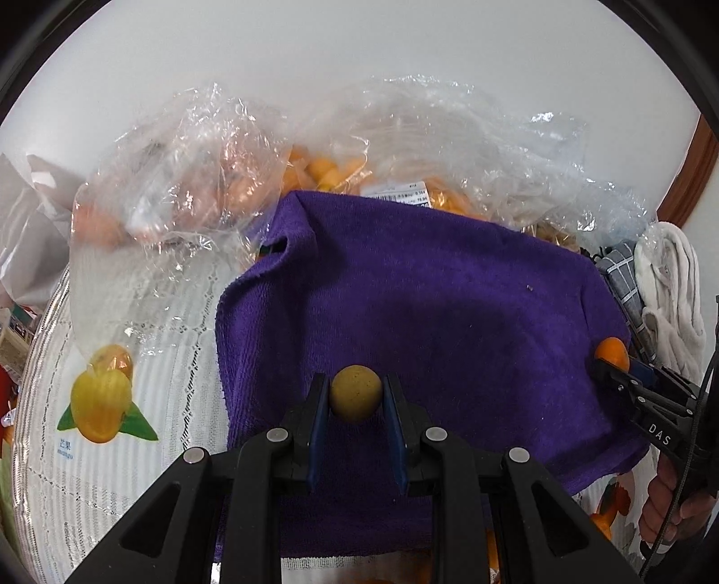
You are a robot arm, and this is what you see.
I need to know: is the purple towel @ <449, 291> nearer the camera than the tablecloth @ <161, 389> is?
no

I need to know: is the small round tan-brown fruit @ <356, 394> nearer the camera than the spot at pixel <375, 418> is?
yes

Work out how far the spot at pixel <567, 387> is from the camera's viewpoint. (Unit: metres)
roughly 0.162 metres

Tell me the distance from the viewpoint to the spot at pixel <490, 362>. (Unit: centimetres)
roughly 16.4 centimetres

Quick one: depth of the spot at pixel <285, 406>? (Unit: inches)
roughly 4.7 inches

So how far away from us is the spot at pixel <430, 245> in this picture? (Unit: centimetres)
roughly 20.8 centimetres

